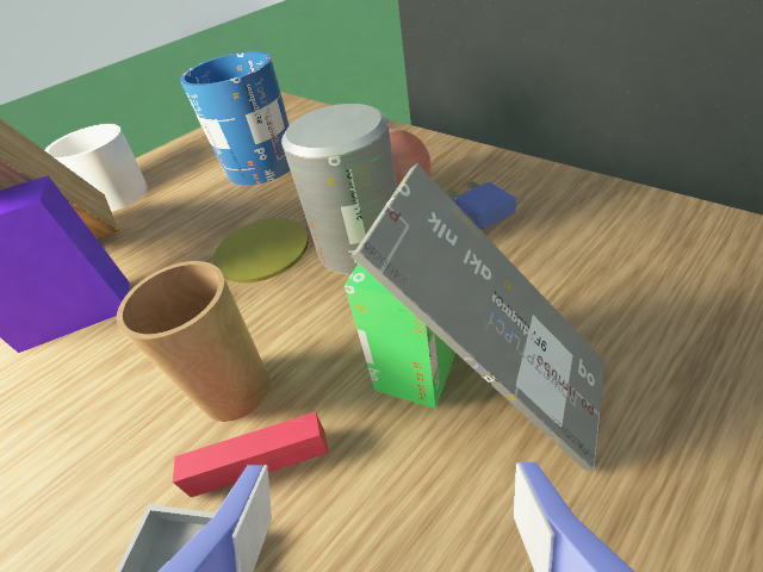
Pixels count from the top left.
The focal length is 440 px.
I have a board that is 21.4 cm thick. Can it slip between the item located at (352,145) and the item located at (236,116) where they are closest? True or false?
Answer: False
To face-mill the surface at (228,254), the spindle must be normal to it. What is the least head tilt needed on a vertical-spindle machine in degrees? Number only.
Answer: 0
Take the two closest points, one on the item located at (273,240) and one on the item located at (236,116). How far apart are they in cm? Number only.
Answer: 7.7
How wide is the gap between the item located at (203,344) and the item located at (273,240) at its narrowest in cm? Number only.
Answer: 8.1
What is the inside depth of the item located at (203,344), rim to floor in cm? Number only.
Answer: 8.1
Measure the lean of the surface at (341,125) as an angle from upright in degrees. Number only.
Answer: 90
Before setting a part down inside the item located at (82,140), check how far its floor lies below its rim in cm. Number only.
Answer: 6.7
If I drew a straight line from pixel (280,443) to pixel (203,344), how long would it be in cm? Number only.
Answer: 6.6
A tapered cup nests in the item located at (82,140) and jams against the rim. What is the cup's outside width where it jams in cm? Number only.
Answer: 6.8
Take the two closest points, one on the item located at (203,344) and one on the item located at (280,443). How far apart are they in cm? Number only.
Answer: 2.4
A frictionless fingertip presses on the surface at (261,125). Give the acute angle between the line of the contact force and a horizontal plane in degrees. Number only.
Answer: 2
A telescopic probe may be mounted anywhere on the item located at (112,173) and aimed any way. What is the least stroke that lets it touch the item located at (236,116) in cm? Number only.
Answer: 8.6
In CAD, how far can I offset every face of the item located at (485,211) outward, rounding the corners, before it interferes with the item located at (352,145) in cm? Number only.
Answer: 5.1
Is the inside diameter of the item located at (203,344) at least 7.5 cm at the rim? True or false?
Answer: False
